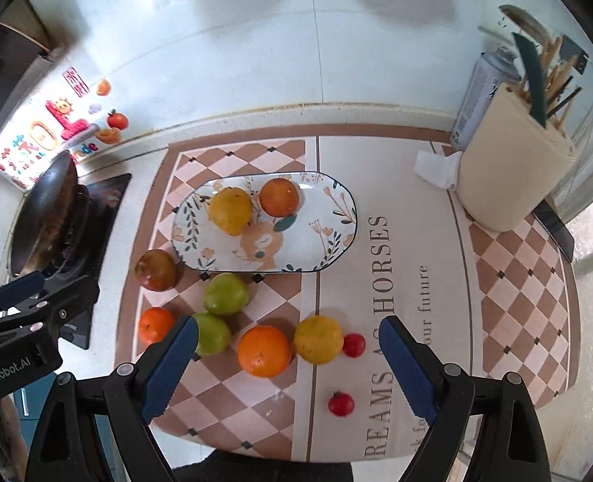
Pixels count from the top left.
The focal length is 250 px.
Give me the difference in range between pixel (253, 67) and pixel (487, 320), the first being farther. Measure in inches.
2.7 in
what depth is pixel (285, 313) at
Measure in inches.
12.6 in
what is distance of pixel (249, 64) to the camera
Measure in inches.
13.3 in
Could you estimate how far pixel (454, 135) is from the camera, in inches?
15.3 in
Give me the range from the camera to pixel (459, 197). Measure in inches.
13.8 in
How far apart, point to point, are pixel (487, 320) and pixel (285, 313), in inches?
12.1 in
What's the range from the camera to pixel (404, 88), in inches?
14.2 in
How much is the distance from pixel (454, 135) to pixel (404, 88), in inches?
5.4 in
